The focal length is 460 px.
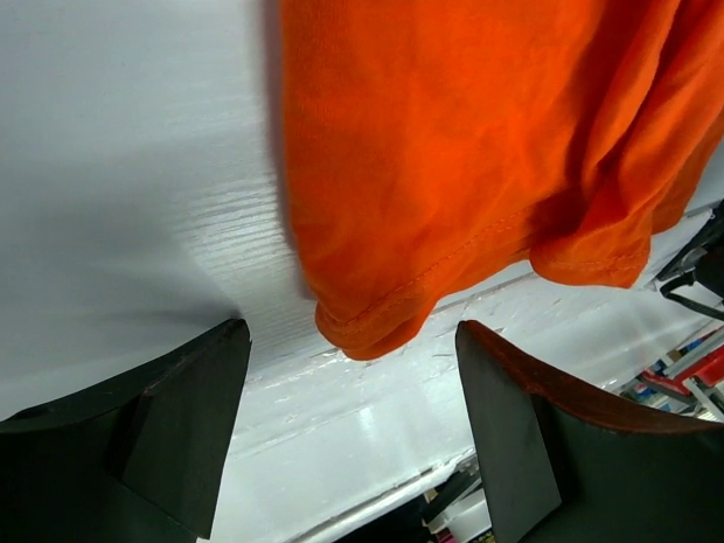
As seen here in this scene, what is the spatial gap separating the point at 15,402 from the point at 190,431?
6.2 centimetres

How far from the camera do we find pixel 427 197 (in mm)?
133

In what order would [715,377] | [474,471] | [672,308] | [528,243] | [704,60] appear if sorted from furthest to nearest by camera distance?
[715,377] > [474,471] > [672,308] > [528,243] > [704,60]

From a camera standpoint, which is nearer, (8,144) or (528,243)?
(8,144)

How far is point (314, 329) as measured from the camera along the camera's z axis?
17.4 centimetres

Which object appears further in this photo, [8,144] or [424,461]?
[424,461]

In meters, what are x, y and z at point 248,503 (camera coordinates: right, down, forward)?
(-0.083, 0.169, 0.329)

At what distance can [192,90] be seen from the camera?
3.36 inches

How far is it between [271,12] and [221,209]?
1.82 inches

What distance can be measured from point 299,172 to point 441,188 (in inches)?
1.87

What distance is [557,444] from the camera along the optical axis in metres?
0.070

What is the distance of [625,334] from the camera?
0.516 m

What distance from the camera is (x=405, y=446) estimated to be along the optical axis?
42.3 cm

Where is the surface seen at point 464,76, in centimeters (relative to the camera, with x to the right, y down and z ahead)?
(2.4, -4.5, 10.5)

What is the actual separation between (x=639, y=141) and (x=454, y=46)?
8.0 cm

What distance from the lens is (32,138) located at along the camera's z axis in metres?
0.078

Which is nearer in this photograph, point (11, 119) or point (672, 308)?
point (11, 119)

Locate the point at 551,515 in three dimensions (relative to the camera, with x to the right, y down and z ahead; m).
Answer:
(0.031, 0.040, 0.073)

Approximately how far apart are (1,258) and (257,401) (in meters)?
0.124

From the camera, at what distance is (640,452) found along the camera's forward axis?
4.8cm

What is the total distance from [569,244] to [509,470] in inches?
3.93

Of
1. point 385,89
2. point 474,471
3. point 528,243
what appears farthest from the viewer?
point 474,471

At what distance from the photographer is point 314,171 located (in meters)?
0.105
